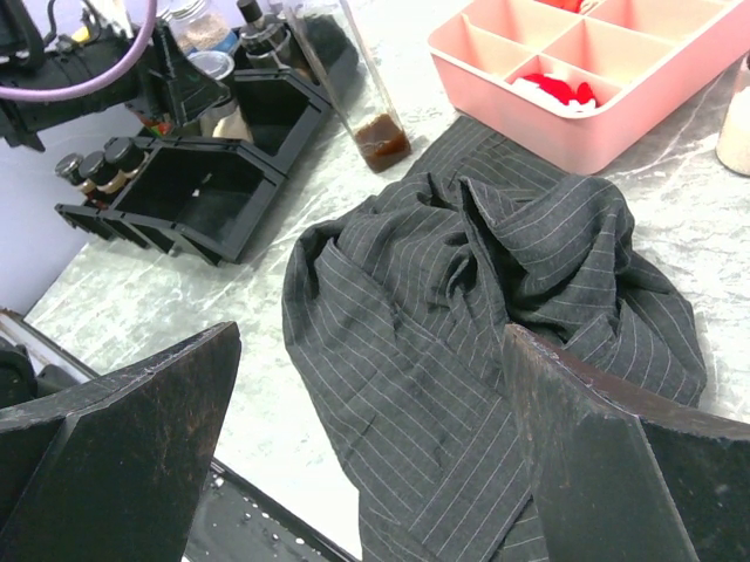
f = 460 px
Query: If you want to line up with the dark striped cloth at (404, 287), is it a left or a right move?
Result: right
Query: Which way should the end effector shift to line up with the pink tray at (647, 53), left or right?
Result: right
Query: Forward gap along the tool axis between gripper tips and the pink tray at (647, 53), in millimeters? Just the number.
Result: 337
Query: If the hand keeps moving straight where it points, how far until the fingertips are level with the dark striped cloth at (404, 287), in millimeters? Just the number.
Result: 167
